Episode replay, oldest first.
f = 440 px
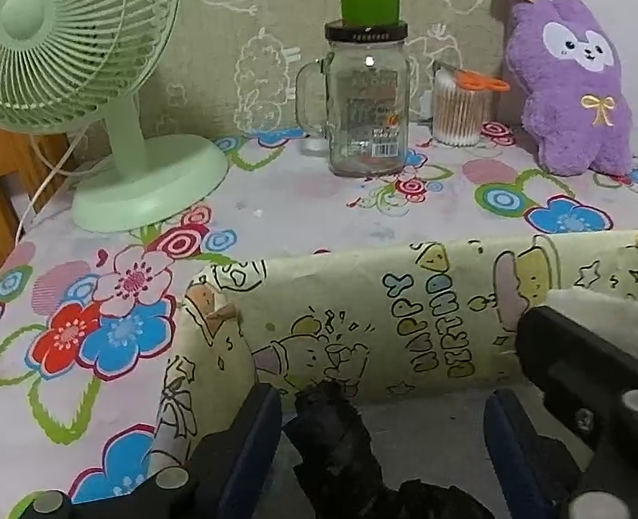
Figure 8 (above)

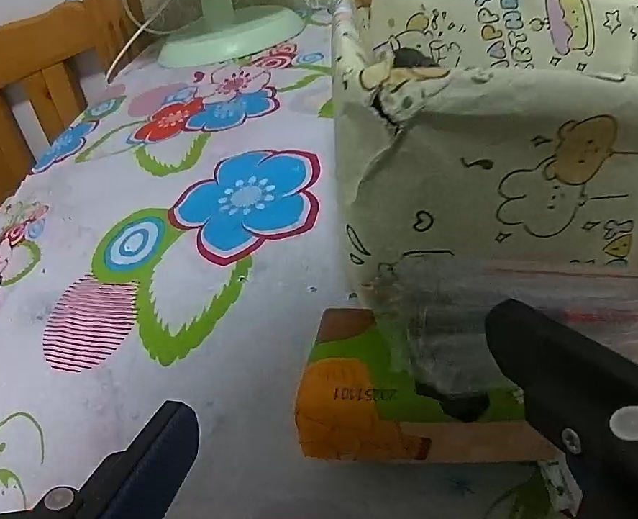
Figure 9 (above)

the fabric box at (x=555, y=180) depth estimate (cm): 10.6
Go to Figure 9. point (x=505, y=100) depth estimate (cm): 8.8
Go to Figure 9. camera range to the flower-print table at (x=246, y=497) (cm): 12.7
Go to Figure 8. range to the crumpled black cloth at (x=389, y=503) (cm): 13.4
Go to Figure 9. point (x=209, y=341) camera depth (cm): 17.4
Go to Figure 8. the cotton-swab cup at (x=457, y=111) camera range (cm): 43.0
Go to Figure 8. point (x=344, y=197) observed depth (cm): 38.4
